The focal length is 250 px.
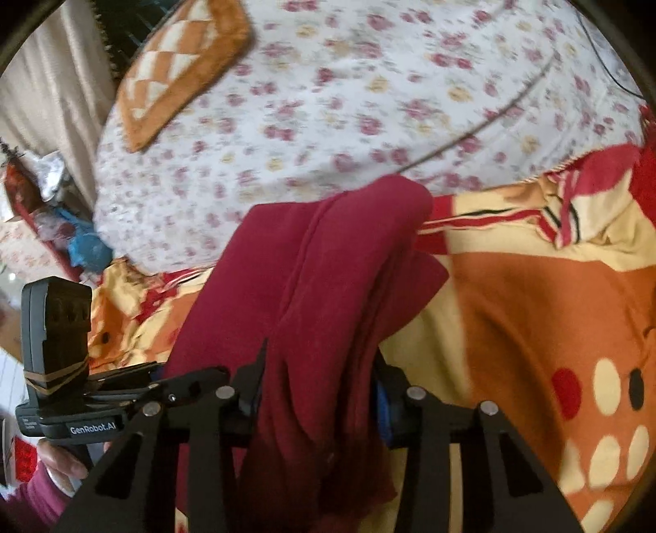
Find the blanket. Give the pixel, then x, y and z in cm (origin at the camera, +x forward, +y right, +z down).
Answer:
(533,295), at (13.6, 16.2, 1.2)

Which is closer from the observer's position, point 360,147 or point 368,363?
point 368,363

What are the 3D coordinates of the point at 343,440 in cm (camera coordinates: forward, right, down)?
(7.8, 1.0, 5.9)

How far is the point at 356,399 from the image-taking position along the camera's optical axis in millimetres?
83

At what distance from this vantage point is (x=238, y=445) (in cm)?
7.0

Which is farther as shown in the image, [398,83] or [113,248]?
[113,248]

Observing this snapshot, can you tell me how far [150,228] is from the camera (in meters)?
0.531

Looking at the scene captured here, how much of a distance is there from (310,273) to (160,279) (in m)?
0.615

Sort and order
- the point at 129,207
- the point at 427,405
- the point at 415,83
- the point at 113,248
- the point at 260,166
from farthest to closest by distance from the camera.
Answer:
the point at 113,248
the point at 129,207
the point at 260,166
the point at 415,83
the point at 427,405

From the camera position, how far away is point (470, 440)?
0.196ft

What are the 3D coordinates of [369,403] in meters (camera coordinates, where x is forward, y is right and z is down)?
(0.084, 0.019, 0.046)

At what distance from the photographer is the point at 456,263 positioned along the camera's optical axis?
199 mm

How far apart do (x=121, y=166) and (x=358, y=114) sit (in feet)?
2.061

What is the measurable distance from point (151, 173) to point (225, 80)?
295 millimetres

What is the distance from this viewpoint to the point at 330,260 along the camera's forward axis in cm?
11.1

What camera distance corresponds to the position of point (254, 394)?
0.264 feet

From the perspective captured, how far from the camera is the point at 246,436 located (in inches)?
2.69

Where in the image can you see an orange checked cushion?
(181, 70)

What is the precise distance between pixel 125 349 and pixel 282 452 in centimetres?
63.4
